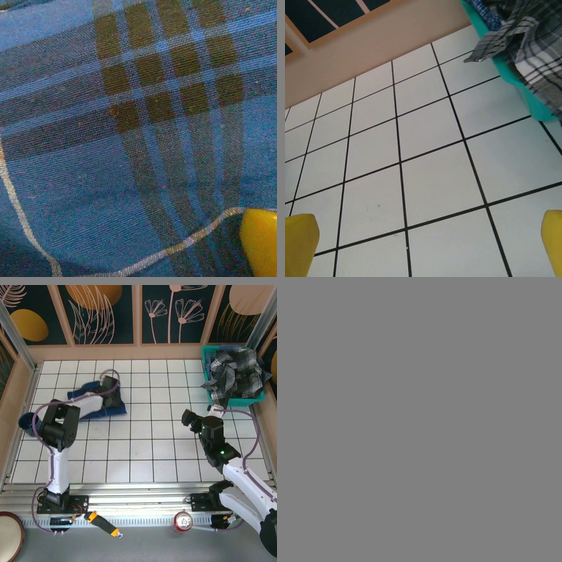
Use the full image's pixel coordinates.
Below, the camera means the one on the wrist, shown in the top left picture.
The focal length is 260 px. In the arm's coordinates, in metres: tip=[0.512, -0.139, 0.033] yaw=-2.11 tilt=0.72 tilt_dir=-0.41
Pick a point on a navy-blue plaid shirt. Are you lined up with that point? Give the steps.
Navy-blue plaid shirt: pixel (131, 99)
Where the gripper would land, going straight down: (114, 222)
Gap right in the image ≈ 0.008 m
Gap up in the image ≈ 0.042 m
Image right, in the arm's axes = (cos(yaw), sin(yaw)) = (cos(-2.11), sin(-2.11)) = (-0.513, -0.858)
Image up, in the arm's axes = (-sin(yaw), cos(yaw)) = (0.858, -0.513)
Move = gap right × image right + gap up × image up = 0.008 × (-0.513, -0.858) + 0.042 × (0.858, -0.513) = (0.032, -0.028) m
New position = tip + move = (0.512, -0.139) + (0.032, -0.028) = (0.544, -0.167) m
Length of the move = √(0.032² + (-0.028)²) = 0.043 m
Lined up (within 0.02 m)? 0.043 ≥ 0.02, so no
